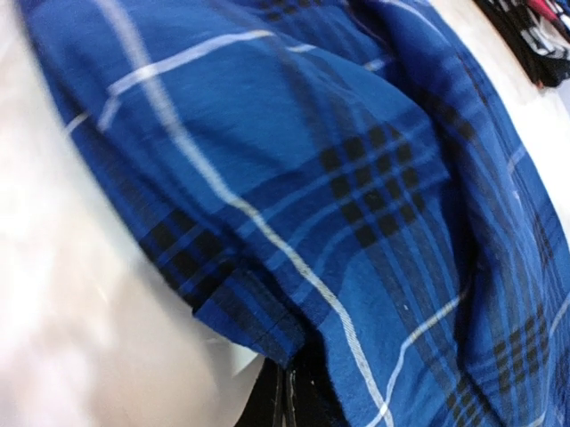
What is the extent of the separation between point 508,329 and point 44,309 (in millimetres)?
196

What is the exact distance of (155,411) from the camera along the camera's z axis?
3.09 inches

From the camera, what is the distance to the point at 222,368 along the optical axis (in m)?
0.091

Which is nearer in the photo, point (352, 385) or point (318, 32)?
point (352, 385)

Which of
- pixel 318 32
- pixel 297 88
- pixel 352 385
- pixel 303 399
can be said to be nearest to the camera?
pixel 303 399

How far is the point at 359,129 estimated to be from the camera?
120 mm

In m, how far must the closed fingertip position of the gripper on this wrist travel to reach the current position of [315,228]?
0.049

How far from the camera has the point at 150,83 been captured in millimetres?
92

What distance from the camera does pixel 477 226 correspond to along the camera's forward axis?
0.411ft

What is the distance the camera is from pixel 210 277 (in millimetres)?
92

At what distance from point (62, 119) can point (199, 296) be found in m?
0.082

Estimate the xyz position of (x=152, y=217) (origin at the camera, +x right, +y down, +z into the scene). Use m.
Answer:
(-0.042, 0.003, 0.091)

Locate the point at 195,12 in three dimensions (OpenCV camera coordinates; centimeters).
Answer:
(-3.6, -8.1, 10.4)

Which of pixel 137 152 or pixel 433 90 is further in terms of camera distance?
pixel 433 90

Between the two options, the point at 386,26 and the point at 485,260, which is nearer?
the point at 485,260

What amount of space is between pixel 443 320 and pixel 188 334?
0.358ft

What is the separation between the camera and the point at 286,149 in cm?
10.7

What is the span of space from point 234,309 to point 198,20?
0.110m

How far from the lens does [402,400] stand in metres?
0.101

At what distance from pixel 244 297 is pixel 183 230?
0.029 m

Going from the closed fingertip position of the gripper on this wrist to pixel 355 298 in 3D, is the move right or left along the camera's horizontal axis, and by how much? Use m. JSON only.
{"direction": "right", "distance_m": 0.025}

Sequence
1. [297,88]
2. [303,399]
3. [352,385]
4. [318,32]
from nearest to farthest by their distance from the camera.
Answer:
[303,399]
[352,385]
[297,88]
[318,32]

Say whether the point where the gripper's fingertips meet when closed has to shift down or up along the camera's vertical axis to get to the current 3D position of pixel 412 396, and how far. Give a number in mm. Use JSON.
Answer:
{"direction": "down", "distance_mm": 28}

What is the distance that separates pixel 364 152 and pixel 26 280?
0.445 ft

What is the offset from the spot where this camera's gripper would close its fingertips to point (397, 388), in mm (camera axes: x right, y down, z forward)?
(46, 19, 8)

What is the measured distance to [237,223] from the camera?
95mm

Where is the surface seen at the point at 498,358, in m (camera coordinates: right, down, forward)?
(0.109, 0.076, 0.114)
